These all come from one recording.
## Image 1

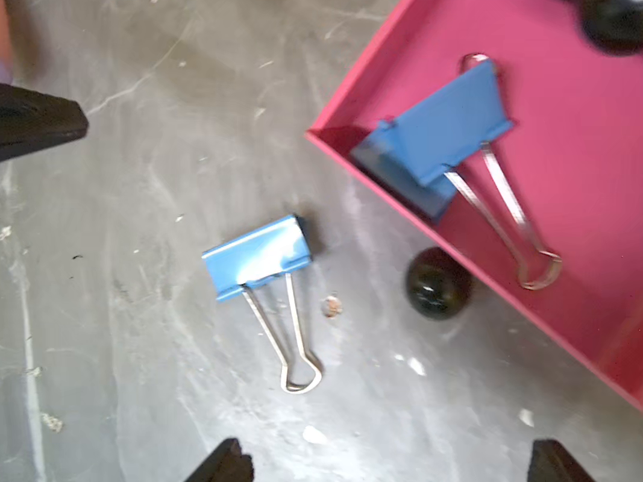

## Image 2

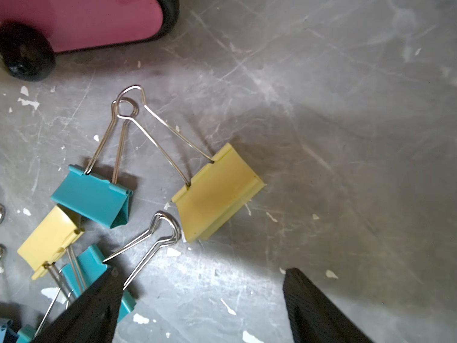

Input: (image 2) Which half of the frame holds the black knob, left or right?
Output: left
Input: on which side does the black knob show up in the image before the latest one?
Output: right
